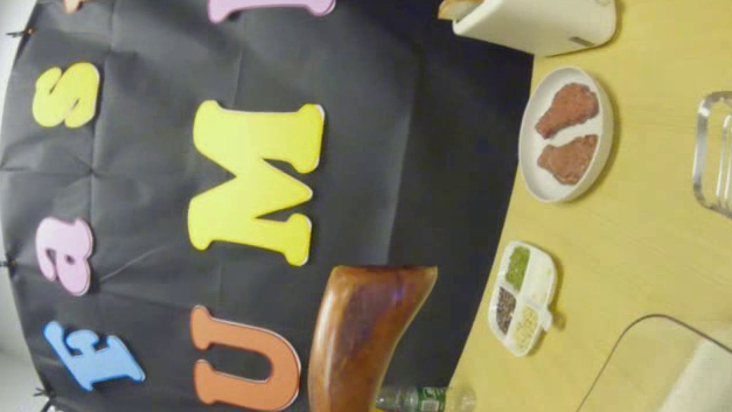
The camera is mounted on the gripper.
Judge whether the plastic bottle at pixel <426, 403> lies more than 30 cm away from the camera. Yes.
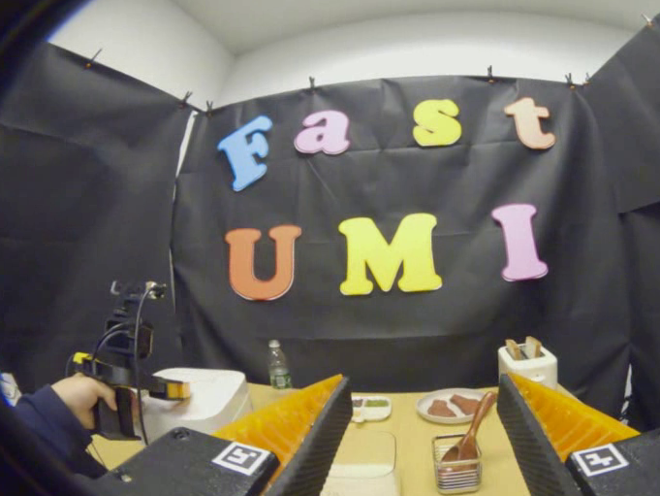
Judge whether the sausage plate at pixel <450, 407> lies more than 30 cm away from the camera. Yes.
